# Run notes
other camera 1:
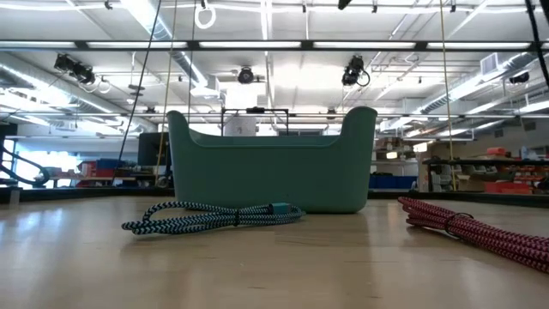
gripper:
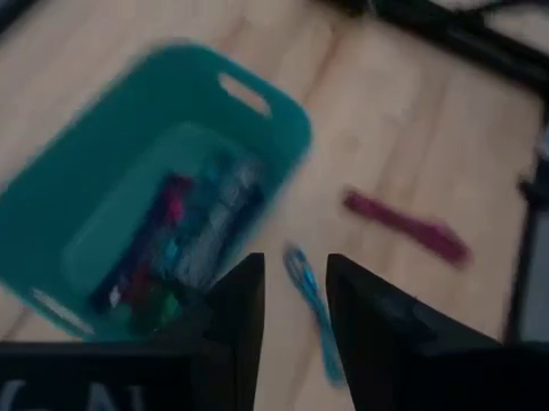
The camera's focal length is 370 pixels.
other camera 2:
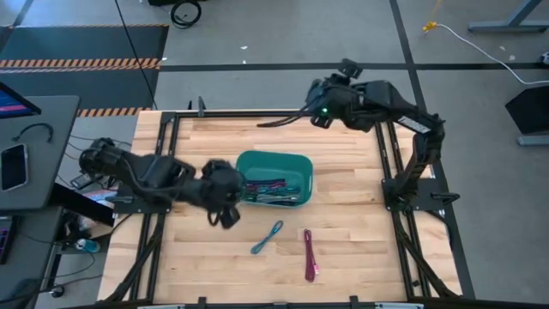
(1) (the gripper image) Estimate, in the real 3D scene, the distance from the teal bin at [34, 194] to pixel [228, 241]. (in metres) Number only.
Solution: 0.192
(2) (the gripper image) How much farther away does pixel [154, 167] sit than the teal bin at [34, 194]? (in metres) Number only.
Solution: 0.119
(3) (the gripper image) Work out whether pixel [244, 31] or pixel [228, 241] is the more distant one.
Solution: pixel [244, 31]
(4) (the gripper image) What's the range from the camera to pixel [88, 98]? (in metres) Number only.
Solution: 0.455
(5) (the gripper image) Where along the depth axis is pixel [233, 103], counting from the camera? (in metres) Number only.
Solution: 0.422
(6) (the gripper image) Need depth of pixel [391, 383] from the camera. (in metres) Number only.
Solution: 0.065
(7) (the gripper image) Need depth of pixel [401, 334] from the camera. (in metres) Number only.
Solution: 0.062
